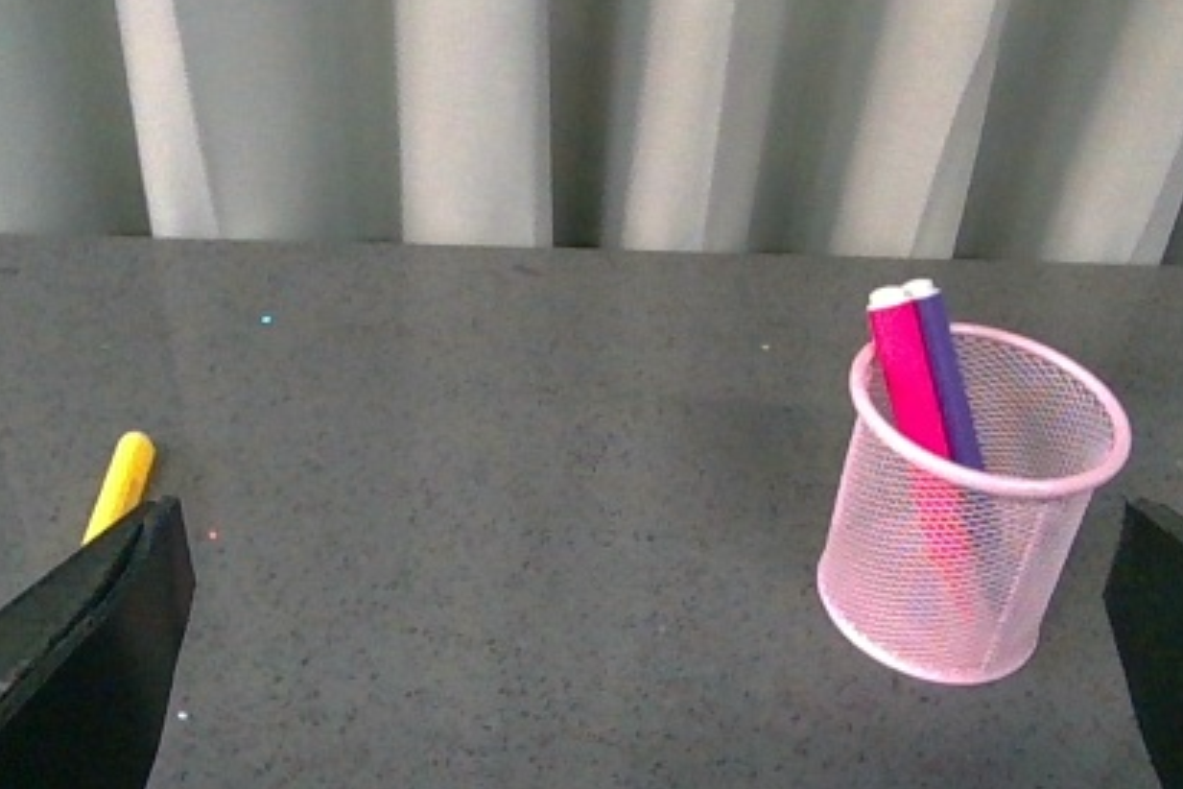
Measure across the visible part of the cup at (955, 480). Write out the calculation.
True span ≈ 12.7 cm
Endpoints: (872, 654), (1025, 338)
Span in pixels = √((1025 − 872)² + (654 − 338)²) = 351 px
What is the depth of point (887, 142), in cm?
64.2
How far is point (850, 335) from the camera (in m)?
0.60
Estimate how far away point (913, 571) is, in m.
0.39
